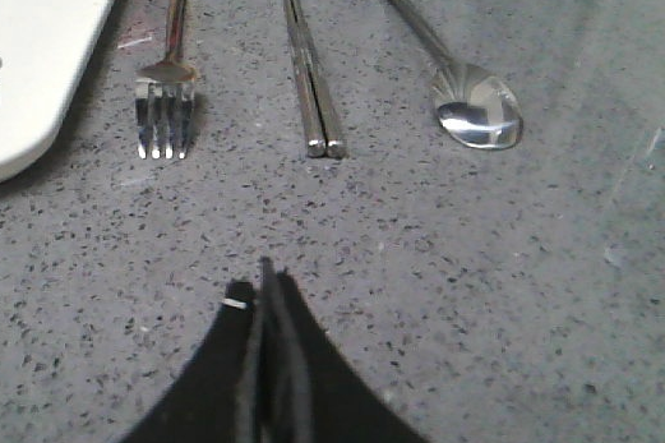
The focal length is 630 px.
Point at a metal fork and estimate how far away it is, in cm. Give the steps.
Pixel: (167, 82)
Edge pixels: (142, 68), (193, 68)
Span in the image = 193 - 142 = 51 px
True span ≈ 2.0 cm
Depth = focal length * true span / span in the image = 630 * 2.0 / 51 = 24.7 cm
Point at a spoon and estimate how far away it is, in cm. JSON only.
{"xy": [453, 74], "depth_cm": 29.4}
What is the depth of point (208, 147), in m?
0.240
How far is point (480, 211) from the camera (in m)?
0.217
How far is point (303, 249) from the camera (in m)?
0.197
